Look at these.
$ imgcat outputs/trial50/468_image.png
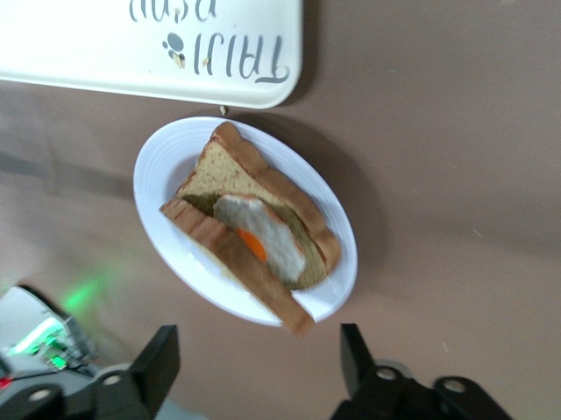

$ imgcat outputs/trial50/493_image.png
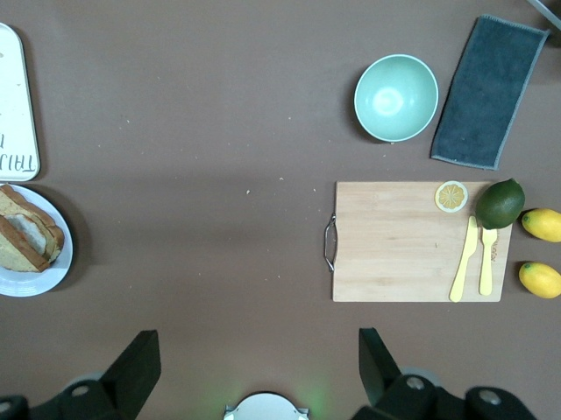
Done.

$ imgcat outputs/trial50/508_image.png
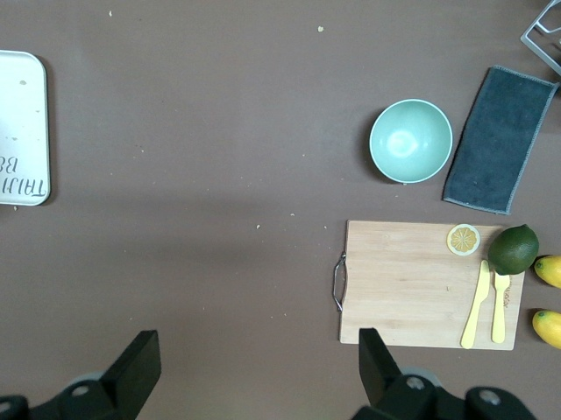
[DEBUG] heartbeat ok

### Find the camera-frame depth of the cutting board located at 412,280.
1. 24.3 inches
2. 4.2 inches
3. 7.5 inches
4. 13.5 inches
1

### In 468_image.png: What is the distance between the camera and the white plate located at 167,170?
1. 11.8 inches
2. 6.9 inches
1

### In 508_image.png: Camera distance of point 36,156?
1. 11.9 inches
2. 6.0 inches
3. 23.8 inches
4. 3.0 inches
3

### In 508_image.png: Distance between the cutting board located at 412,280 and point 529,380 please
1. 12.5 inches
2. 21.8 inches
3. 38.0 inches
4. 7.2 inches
1

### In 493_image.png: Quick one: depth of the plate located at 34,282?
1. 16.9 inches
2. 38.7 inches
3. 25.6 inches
3

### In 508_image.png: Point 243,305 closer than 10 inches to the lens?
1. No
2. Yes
1

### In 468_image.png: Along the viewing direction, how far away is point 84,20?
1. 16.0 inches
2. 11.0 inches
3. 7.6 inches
2

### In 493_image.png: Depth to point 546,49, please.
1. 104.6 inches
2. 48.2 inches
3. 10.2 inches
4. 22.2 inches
4

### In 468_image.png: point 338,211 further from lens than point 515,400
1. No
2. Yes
1

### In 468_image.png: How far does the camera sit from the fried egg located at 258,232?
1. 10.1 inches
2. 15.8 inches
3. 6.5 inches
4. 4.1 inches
1

